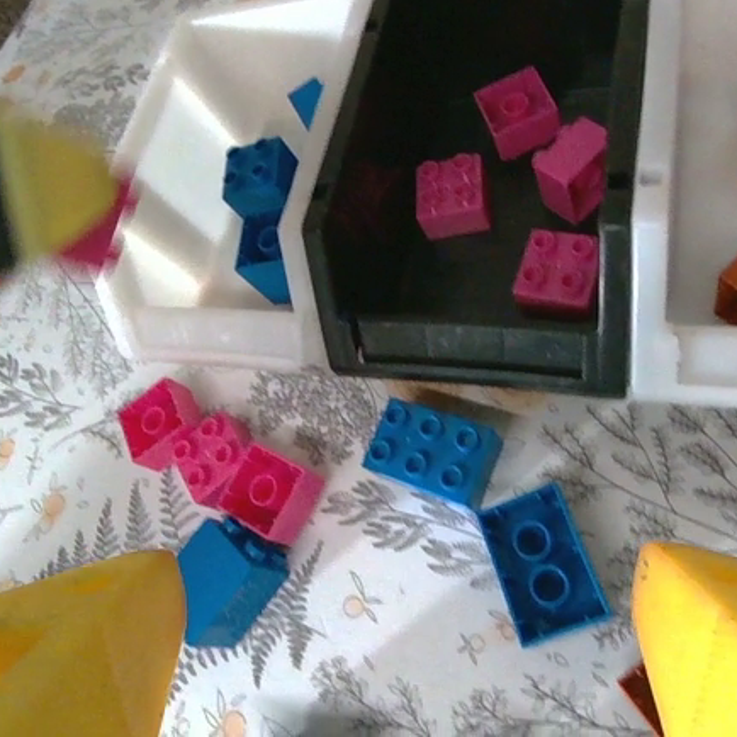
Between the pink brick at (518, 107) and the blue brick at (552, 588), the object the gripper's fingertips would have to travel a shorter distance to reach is the blue brick.
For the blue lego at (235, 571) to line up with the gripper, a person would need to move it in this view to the right.
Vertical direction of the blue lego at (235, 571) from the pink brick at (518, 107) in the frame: down
